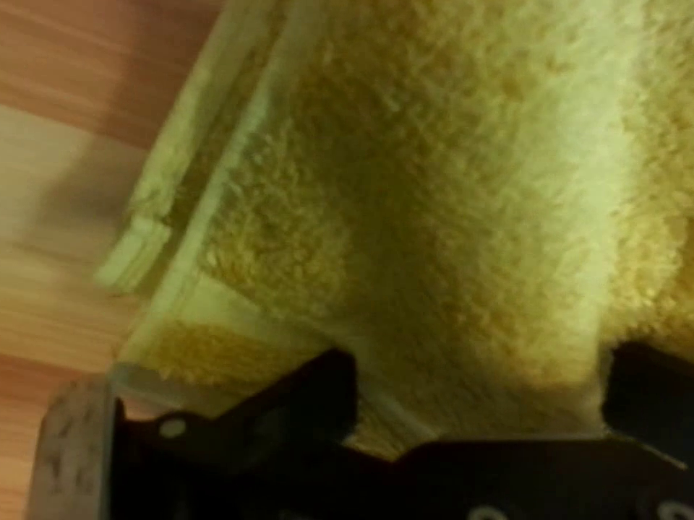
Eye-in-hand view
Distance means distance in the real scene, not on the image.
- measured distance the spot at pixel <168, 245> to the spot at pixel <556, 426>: 100 millimeters
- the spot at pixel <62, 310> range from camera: 132 millimeters
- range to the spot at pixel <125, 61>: 107 millimeters
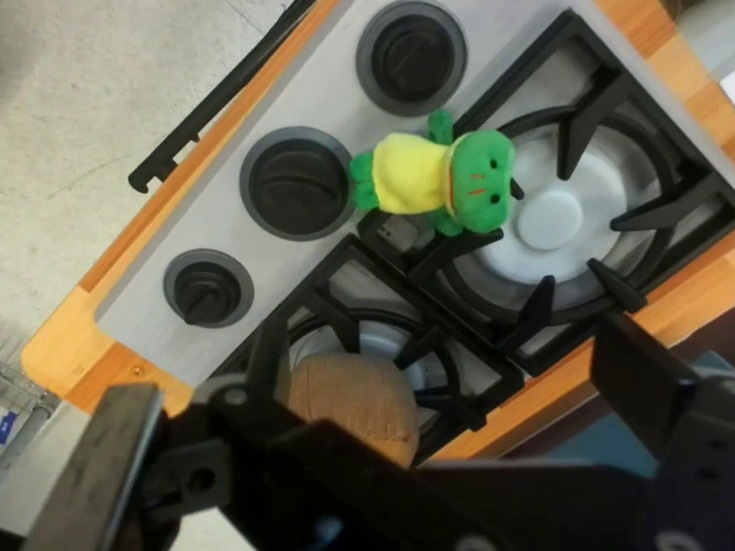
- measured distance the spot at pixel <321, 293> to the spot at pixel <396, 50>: 123 millimeters
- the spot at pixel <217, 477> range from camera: 114 millimeters
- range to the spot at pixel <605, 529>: 82 millimeters
